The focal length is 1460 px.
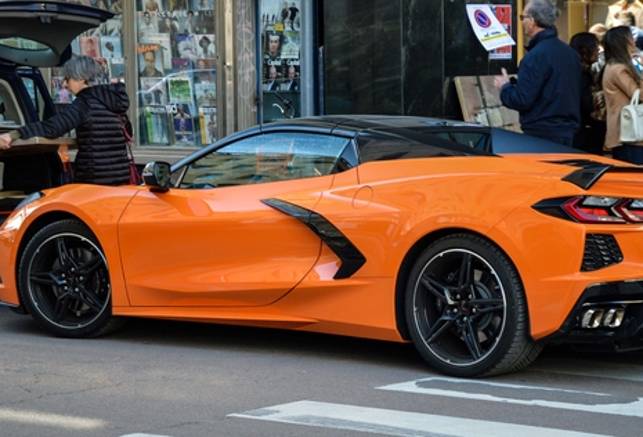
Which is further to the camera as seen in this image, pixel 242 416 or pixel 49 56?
pixel 49 56

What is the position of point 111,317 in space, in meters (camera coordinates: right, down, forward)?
(-1.28, 0.60, 8.89)

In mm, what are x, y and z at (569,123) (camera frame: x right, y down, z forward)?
(1897, -726, 11099)

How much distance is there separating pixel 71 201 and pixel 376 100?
6869mm

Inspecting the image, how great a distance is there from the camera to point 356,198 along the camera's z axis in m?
7.79

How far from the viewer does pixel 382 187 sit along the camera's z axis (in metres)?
7.73

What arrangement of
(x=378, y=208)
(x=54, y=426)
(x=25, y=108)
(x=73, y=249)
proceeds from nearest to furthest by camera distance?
(x=54, y=426)
(x=378, y=208)
(x=73, y=249)
(x=25, y=108)

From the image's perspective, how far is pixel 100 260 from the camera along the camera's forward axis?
889 cm

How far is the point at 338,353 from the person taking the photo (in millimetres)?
8324

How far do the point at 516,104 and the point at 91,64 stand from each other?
10.6 ft

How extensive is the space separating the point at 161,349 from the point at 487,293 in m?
2.24

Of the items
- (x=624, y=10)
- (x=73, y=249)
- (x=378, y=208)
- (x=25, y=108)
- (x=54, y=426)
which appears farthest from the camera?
(x=624, y=10)

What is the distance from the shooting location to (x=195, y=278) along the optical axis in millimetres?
8411

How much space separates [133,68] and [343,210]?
1042 cm

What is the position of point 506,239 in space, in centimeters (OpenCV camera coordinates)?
(91, 11, 710)

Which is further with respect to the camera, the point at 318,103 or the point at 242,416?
the point at 318,103

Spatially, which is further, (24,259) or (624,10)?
(624,10)

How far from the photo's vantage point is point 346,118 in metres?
8.41

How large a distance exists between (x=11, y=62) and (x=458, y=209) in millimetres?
5474

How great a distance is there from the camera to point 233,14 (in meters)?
16.9

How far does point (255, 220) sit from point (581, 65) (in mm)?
4929

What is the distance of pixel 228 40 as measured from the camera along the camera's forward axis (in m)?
16.9

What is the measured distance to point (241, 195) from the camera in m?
8.28
